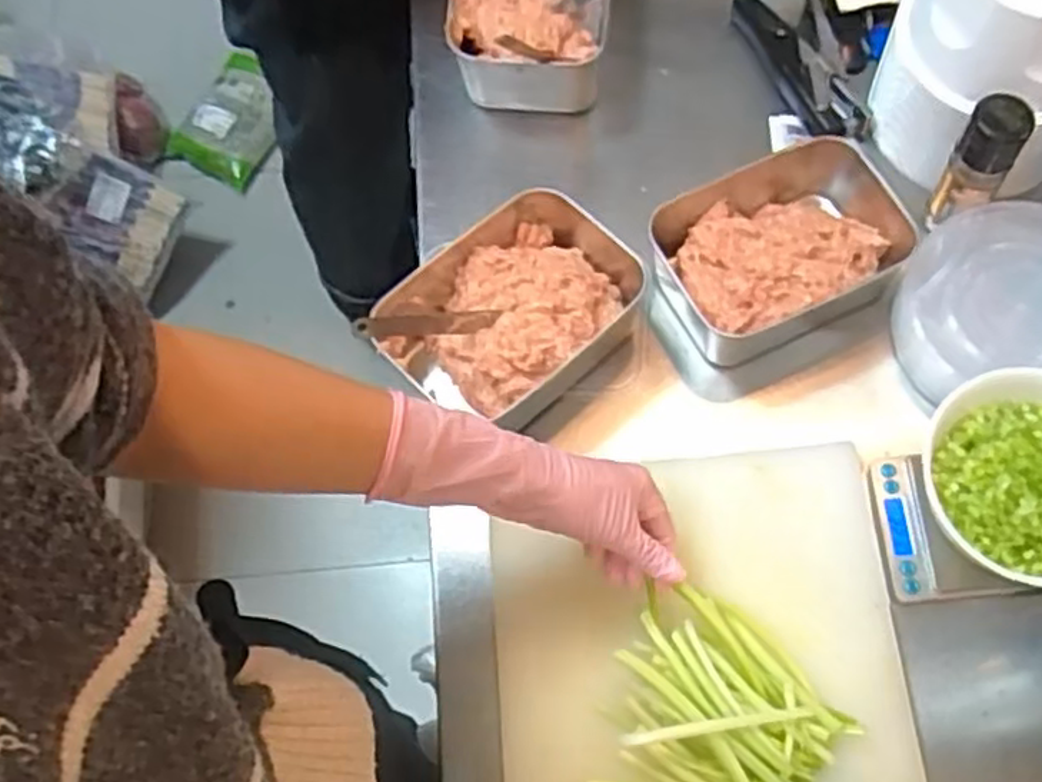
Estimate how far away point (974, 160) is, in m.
0.645
